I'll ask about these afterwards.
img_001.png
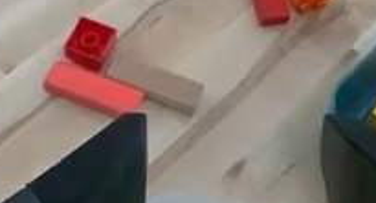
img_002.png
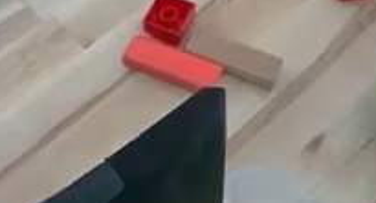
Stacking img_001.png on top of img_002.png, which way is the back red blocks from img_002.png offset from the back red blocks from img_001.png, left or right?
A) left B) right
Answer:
B
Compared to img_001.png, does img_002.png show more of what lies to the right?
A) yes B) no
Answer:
B
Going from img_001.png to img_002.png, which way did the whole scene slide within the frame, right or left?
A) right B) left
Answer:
A
